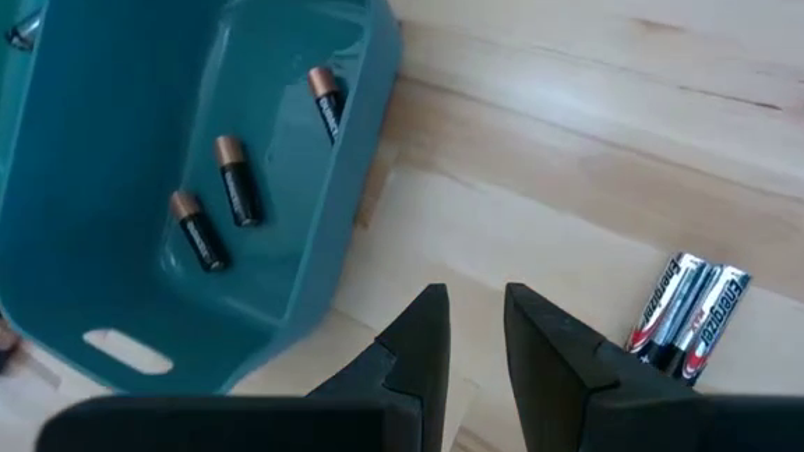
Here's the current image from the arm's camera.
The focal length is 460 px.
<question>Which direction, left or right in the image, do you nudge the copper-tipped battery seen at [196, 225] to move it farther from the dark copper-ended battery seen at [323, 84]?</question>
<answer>left</answer>
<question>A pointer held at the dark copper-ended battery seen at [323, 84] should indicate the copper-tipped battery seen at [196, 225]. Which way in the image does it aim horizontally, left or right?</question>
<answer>left</answer>
